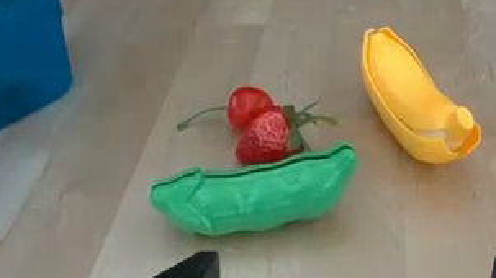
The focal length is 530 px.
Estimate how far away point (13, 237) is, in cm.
24.1
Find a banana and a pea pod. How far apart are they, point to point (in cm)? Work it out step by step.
Banana: at (431, 125), depth: about 25.2 cm
Pea pod: at (272, 195), depth: about 23.0 cm
Offset in the image plane: about 8.1 cm
Depth offset = 25.2 - 23.0 = 2.2 cm
Total distance = sqrt(offset in the image plane^2 + depth offset^2) = sqrt(8.1^2 + 2.2^2) = 8.4 cm
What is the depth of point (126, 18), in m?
0.367
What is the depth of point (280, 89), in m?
0.318
